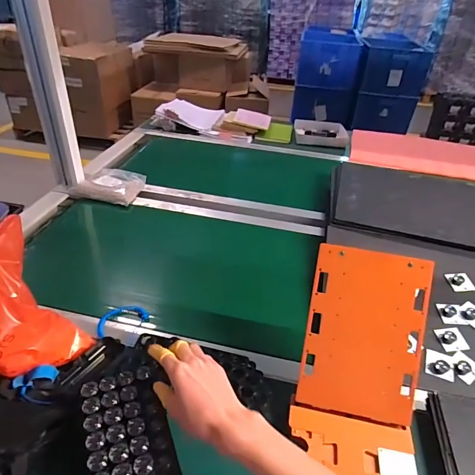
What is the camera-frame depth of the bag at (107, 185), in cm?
109.3
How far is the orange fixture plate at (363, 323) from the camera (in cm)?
53.7
